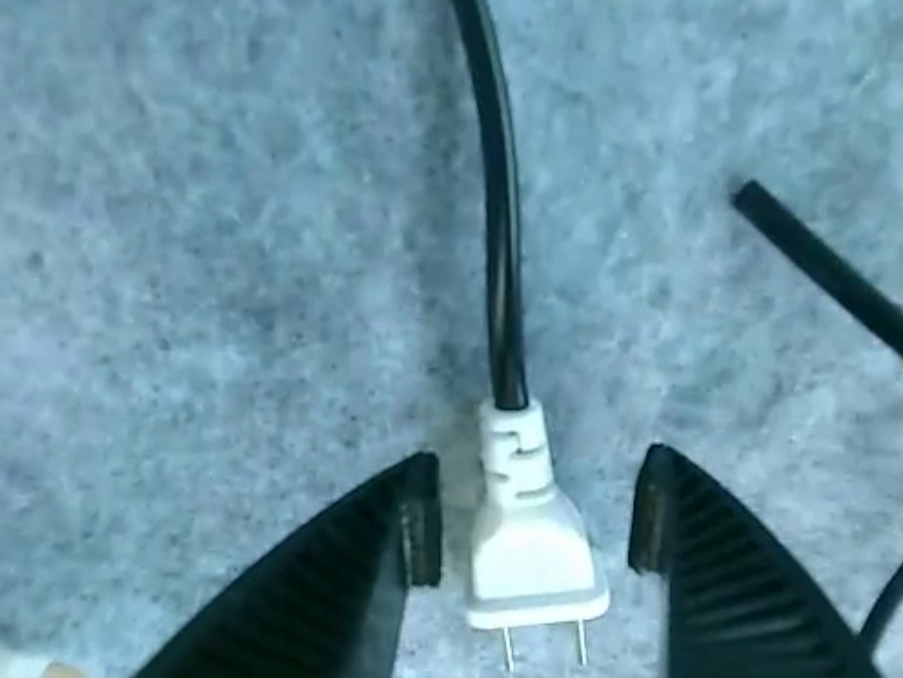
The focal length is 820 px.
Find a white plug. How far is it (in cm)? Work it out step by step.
Position in the image: (536, 575)
Edges: (537, 403), (537, 624)
Apparent size = 624 - 403 = 221 px
Physical size ~ 3.6 cm
Distance = focal length * physical size / apparent size = 820 * 3.6 / 221 = 13.4 cm
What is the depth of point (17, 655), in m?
0.138
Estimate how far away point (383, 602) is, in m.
0.101
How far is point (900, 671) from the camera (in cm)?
15.5
